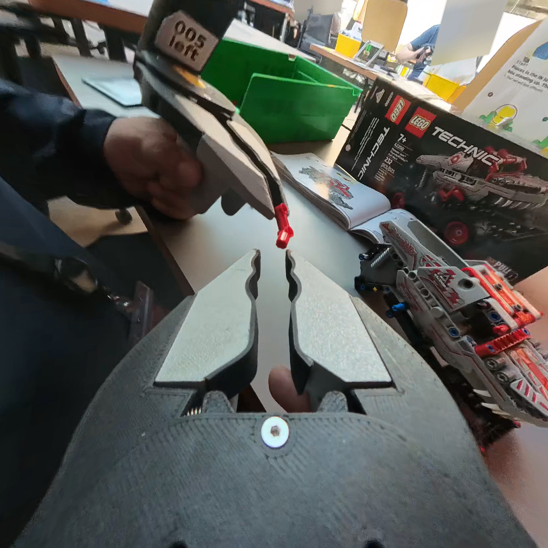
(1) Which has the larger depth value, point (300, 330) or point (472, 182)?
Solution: point (472, 182)
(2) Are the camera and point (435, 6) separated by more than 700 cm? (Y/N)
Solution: N
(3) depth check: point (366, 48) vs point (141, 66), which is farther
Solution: point (366, 48)
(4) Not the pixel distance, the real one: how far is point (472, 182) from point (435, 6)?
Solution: approx. 554.2 cm
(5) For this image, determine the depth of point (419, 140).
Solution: approx. 33.6 cm
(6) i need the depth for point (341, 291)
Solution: approx. 9.8 cm
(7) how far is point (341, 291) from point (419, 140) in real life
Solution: approx. 36.2 cm
